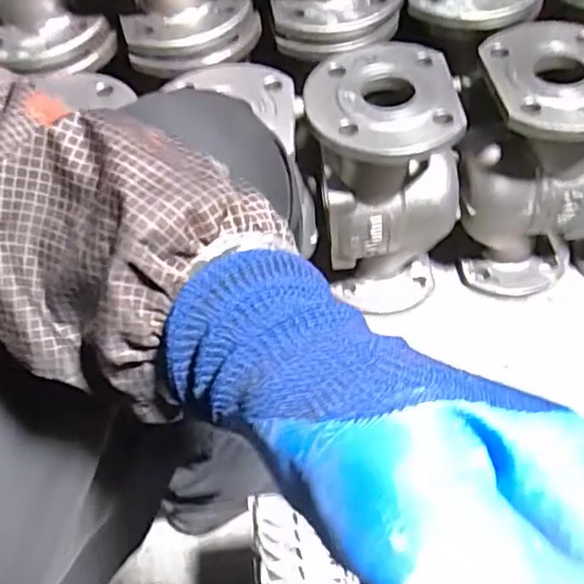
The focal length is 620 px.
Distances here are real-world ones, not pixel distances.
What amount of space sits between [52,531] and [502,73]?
542mm

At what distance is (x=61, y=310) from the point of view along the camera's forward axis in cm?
21.7

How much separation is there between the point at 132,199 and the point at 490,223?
56.7 centimetres

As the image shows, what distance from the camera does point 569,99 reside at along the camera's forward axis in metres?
0.563

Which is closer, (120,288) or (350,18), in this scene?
(120,288)

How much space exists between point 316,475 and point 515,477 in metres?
0.043

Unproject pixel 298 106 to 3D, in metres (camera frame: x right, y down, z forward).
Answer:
(0.008, -0.218, 0.733)

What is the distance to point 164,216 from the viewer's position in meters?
0.177

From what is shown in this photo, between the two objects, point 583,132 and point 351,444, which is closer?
point 351,444

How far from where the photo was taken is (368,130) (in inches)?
22.17

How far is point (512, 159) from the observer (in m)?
0.628

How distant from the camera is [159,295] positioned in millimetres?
183

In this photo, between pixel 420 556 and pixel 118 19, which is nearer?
pixel 420 556

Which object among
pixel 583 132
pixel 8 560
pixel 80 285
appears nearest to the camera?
pixel 80 285

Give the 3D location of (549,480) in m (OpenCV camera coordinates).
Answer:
(0.056, 0.041, 0.133)

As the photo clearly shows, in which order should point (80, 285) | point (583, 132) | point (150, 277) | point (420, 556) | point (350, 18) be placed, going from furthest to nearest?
point (350, 18) → point (583, 132) → point (80, 285) → point (150, 277) → point (420, 556)

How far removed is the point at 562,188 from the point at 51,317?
1.857 feet

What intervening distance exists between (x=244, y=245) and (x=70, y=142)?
70mm

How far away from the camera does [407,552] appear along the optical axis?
0.393ft

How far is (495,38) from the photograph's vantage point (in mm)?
615

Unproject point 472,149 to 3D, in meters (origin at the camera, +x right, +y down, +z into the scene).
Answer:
(0.190, -0.151, 0.657)

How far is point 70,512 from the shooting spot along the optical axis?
0.292 meters
